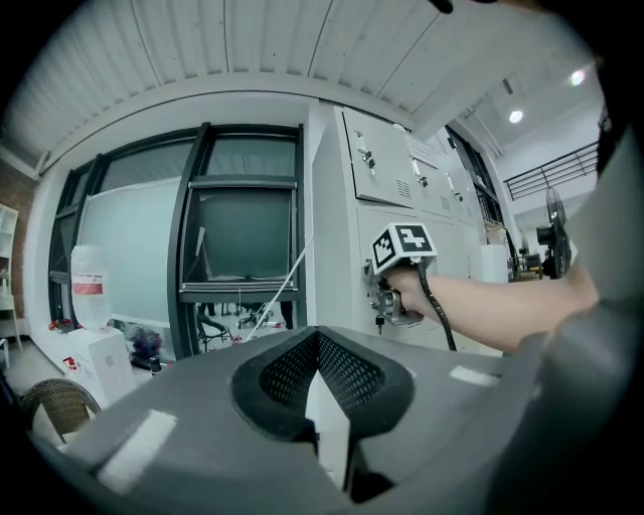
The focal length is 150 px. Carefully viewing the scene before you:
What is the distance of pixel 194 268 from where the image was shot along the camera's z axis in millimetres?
982

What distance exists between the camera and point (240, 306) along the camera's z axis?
1.043 m

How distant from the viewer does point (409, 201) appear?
48.7 centimetres

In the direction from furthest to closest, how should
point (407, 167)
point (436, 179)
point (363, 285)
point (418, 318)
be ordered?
1. point (436, 179)
2. point (407, 167)
3. point (363, 285)
4. point (418, 318)

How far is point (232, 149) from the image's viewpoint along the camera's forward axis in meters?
1.156

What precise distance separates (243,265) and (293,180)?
77.6 cm

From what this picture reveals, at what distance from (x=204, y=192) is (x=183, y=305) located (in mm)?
863

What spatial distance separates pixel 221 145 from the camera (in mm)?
1128

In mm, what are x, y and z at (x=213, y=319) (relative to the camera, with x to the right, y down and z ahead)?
(-831, 495, 996)

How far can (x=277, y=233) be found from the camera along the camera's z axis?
1145 millimetres

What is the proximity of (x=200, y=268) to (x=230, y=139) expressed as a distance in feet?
4.150

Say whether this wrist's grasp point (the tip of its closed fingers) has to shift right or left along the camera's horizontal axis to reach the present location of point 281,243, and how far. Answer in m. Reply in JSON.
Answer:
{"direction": "left", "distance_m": 0.308}

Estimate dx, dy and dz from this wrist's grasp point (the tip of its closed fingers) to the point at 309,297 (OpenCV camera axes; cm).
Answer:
(-7.9, 21.9, 87.6)

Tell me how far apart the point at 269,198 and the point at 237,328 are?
105.4cm

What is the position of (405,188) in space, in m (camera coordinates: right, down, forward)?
(0.312, -0.250, 0.489)

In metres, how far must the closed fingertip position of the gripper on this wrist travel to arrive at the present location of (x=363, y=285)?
0.308

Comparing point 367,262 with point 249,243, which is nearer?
point 367,262

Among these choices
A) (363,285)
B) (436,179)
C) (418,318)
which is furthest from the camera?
(436,179)

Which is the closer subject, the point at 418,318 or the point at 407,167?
the point at 418,318

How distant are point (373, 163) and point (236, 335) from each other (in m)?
1.368

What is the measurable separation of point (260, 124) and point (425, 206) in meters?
1.573

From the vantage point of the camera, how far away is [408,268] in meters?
0.229

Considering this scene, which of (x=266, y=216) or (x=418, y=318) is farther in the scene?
(x=266, y=216)

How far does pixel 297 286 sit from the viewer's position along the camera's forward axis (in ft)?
3.346

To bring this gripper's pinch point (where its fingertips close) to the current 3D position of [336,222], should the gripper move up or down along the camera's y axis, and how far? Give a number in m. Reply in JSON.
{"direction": "up", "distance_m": 0.164}

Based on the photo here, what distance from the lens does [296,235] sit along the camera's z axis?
1069mm

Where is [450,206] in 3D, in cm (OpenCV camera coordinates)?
(62.2, -23.8, 57.6)
